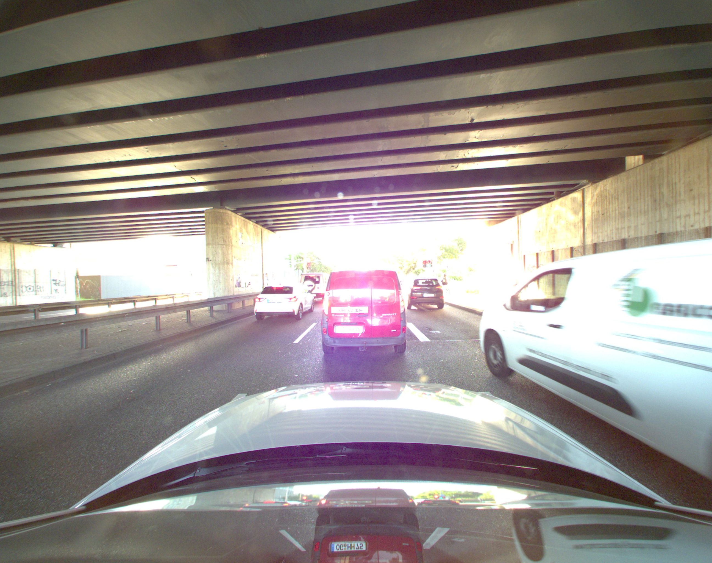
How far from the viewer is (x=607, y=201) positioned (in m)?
9.21

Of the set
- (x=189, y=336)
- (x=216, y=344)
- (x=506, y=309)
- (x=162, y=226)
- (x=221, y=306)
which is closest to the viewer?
(x=506, y=309)

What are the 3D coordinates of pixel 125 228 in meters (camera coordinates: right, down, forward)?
(-15.62, -3.37, 17.67)

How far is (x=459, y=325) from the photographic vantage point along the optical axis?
861cm

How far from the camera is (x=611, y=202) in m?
9.07

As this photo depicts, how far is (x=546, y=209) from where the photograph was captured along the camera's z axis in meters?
12.3

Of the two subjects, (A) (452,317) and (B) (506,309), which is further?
(A) (452,317)

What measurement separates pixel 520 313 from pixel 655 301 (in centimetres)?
158

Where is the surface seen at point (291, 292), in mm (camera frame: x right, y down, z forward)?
(-2670, 458, 10147)

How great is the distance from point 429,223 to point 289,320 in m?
12.5

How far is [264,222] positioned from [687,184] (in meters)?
17.8

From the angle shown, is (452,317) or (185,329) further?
(452,317)

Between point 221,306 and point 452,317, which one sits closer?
point 452,317

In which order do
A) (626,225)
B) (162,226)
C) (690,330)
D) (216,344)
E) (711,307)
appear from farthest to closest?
1. (162,226)
2. (626,225)
3. (216,344)
4. (690,330)
5. (711,307)

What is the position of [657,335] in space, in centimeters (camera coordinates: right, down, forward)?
(214, 39, 192)

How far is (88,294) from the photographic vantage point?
2718 cm

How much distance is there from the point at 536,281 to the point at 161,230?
23.5m

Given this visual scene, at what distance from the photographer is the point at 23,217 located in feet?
49.8

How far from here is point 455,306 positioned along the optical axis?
13986mm

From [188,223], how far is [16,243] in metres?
15.6

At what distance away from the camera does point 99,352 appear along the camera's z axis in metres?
5.29

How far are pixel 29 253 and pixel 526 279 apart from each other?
3292 centimetres

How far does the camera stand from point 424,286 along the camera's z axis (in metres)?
12.7
